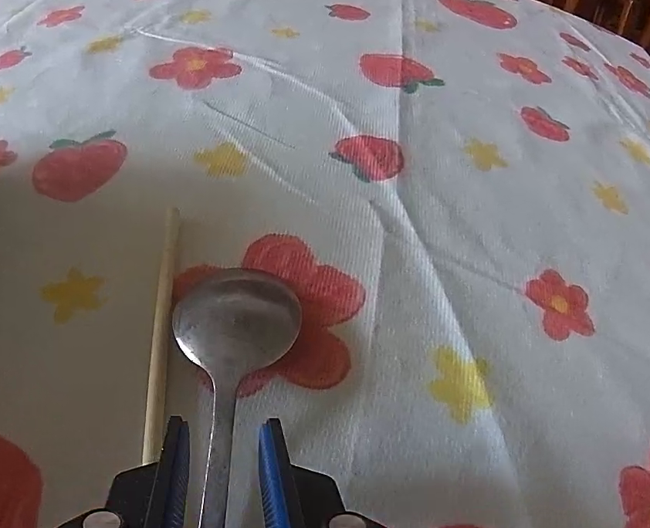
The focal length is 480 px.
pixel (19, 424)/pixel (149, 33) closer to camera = pixel (19, 424)
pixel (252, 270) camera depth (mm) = 178
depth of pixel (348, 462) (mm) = 138
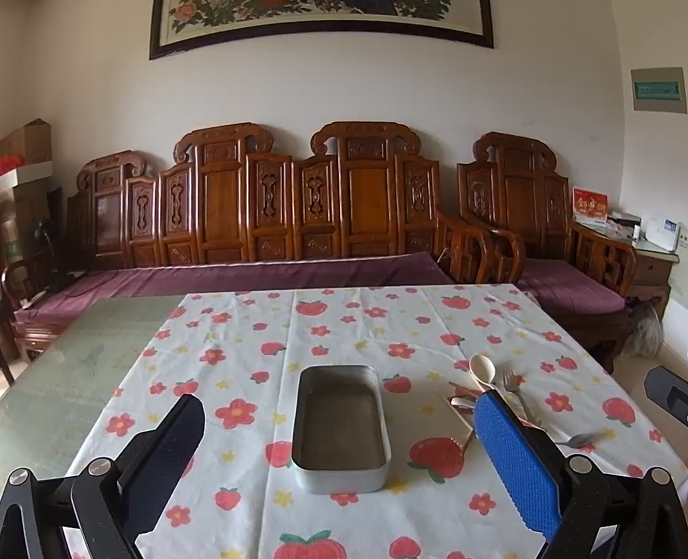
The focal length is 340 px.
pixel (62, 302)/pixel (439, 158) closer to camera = pixel (62, 302)
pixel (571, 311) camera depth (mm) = 1052
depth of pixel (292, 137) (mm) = 1517
